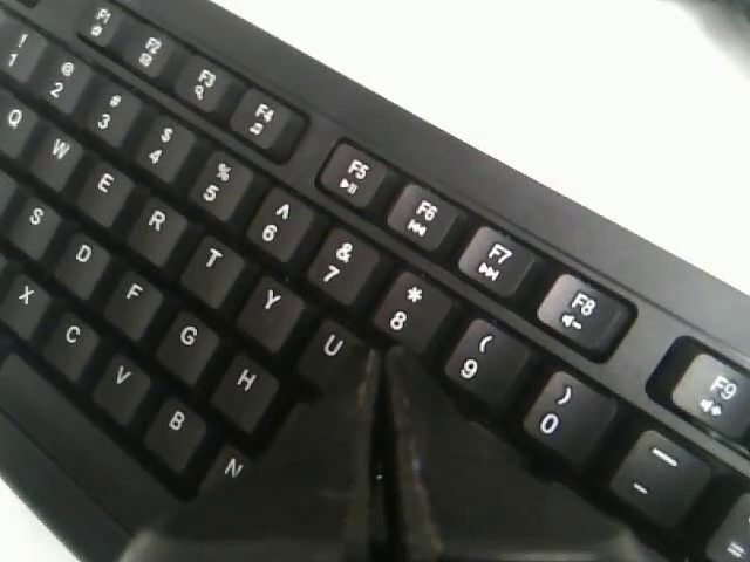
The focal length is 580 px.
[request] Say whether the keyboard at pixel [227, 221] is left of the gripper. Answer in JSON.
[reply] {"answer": true}
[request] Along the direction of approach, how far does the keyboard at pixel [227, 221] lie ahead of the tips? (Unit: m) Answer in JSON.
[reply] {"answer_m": 0.038}
